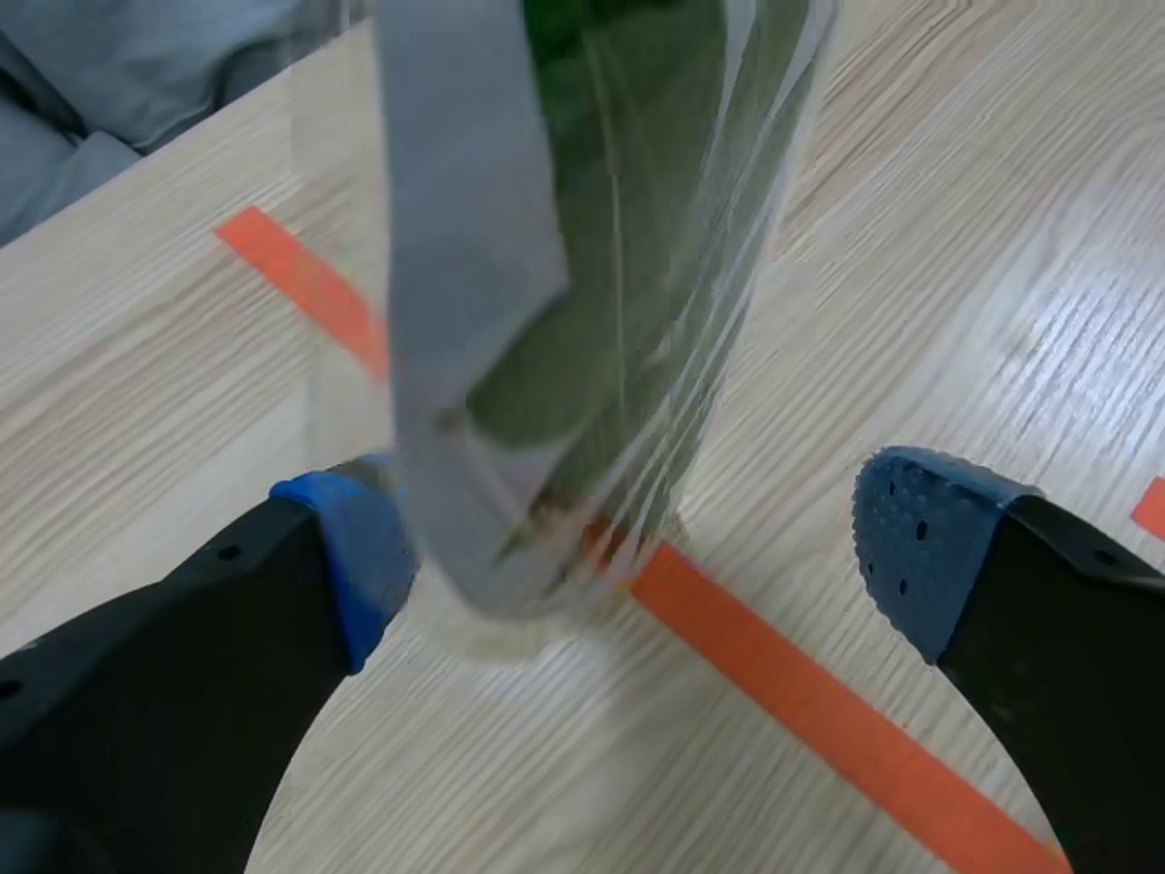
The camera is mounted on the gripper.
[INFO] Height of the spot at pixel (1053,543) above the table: 13 cm.
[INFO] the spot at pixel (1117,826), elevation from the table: 12 cm.
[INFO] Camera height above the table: 21 cm.
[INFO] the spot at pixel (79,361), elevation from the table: 0 cm.
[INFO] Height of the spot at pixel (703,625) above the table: 0 cm.
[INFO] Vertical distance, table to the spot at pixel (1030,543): 13 cm.
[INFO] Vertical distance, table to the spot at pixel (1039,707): 12 cm.
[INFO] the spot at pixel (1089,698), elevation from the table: 13 cm.
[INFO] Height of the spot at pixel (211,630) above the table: 13 cm.
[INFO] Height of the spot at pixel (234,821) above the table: 12 cm.
